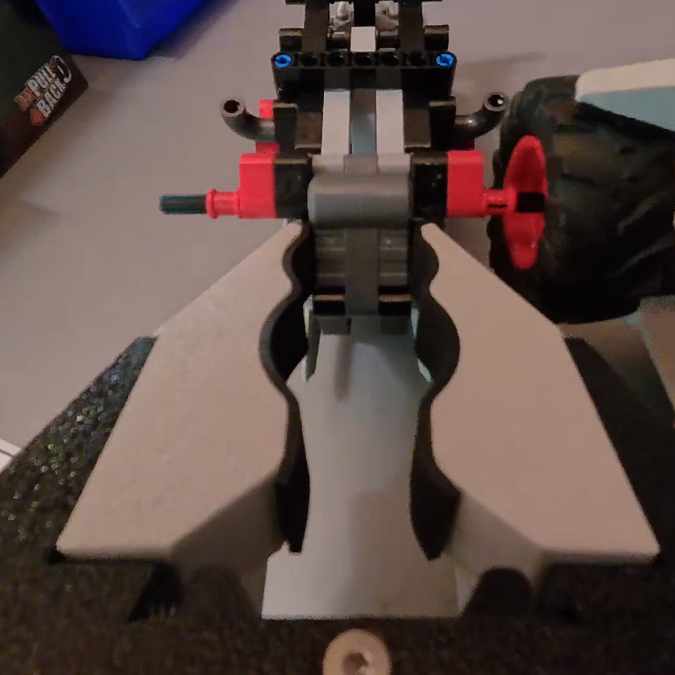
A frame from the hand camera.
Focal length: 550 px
> closer one? the spot at x=104, y=326 / the spot at x=309, y=178
spot at x=309, y=178
> Would you say the spot at x=391, y=481 sits under 8 cm away from the camera?
No.
> In this photo, does the spot at x=75, y=252 lie less than 10 cm from the point the shot was taken from?
No.
